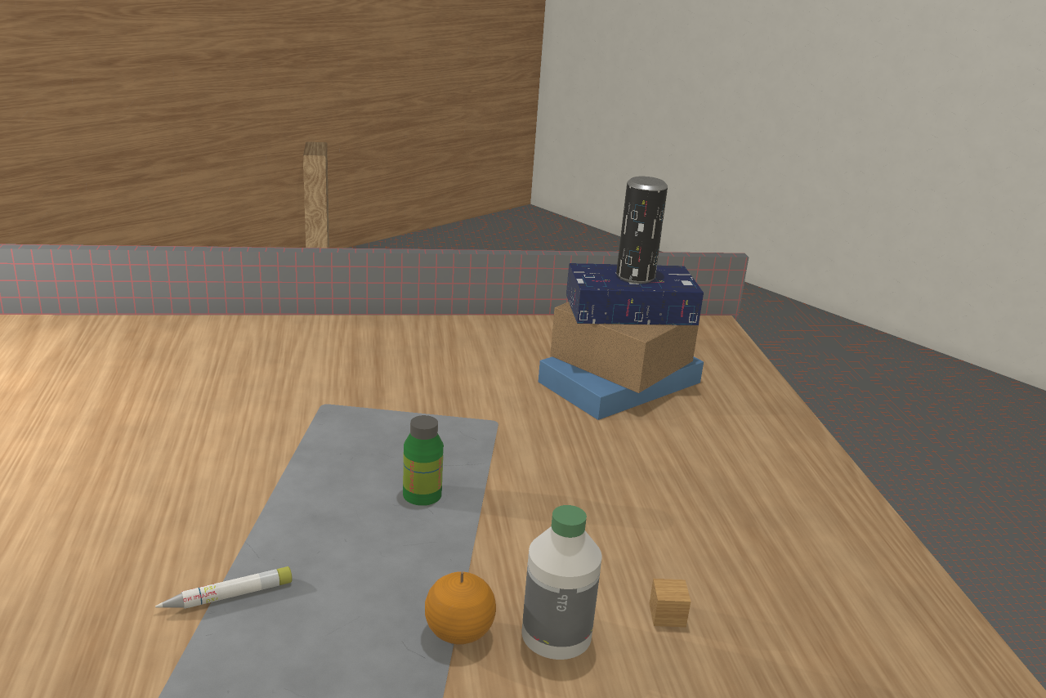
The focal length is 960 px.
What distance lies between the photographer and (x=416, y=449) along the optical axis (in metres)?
1.037

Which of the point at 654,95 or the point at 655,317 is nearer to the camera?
the point at 655,317

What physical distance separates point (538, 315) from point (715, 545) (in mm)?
613

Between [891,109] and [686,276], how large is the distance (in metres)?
2.577

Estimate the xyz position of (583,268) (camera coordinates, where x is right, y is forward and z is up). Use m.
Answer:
(0.084, 1.318, 0.111)

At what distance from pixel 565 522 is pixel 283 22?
3.225 metres

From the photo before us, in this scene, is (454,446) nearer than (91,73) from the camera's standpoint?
Yes

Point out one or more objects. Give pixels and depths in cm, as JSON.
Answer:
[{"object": "can", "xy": [641, 229], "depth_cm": 124.4}, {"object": "block", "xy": [669, 602], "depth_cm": 90.4}]

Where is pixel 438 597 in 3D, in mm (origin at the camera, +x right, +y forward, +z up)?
(-75, 854, -221)

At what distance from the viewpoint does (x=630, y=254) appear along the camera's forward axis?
1.263 metres

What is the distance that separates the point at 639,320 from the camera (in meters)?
1.277

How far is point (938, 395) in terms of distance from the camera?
3.293 metres

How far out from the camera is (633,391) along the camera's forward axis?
1.269m

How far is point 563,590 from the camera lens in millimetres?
833

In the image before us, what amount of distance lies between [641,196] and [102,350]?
77.8 cm

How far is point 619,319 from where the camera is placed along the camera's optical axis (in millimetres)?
1274

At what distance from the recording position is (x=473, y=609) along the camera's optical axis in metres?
0.847

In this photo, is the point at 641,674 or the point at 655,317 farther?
the point at 655,317
